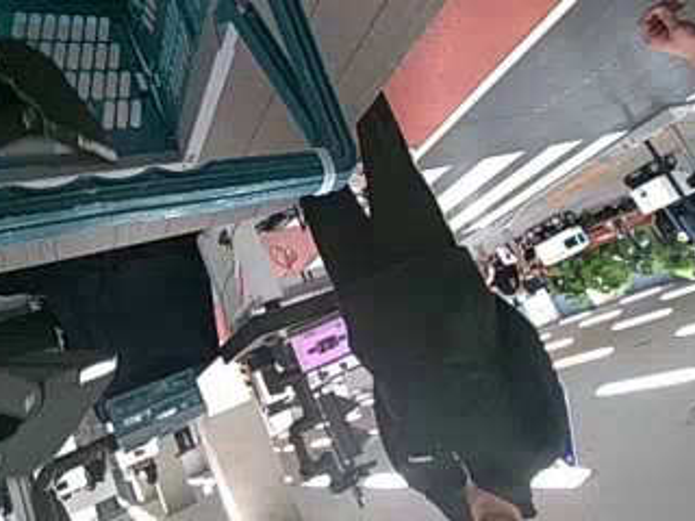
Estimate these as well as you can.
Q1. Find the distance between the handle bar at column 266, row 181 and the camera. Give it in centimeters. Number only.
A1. 15.9

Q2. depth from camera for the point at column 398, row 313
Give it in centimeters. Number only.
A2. 127.8

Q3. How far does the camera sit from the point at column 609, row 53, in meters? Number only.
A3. 2.838

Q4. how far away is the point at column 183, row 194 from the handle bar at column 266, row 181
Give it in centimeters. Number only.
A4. 2.9

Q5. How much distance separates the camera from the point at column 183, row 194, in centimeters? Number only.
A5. 14.1

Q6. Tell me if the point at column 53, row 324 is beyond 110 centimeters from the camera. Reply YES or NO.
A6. YES.

